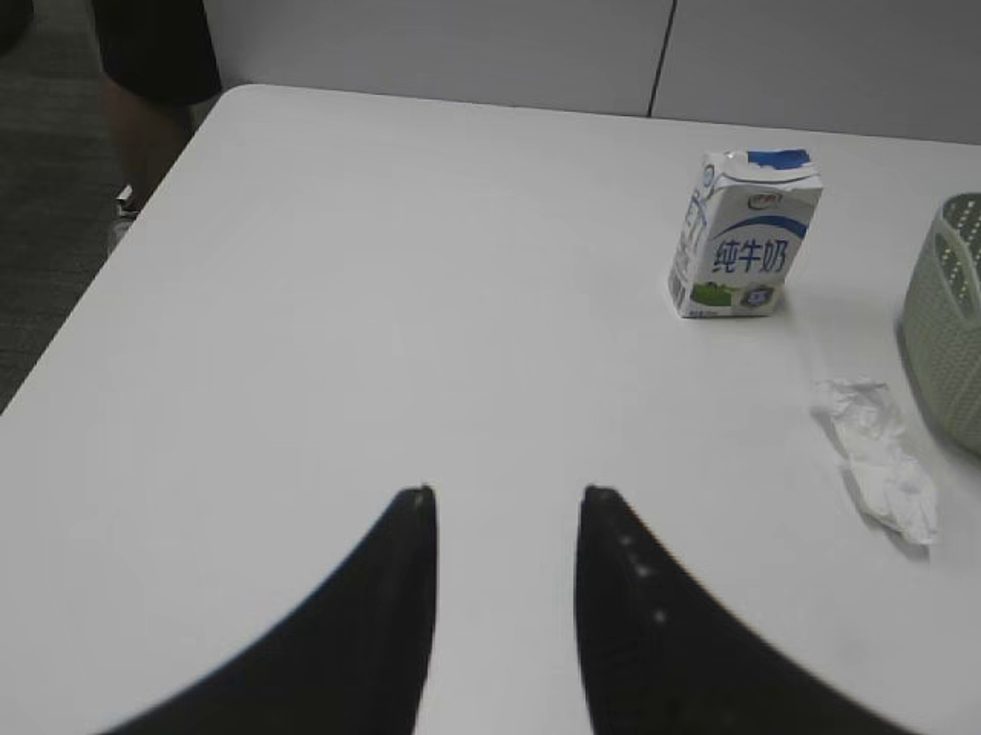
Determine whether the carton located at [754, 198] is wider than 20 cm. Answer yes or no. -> no
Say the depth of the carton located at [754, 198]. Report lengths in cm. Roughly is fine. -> About 45 cm.
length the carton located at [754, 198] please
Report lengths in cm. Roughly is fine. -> Best guess, 11 cm.
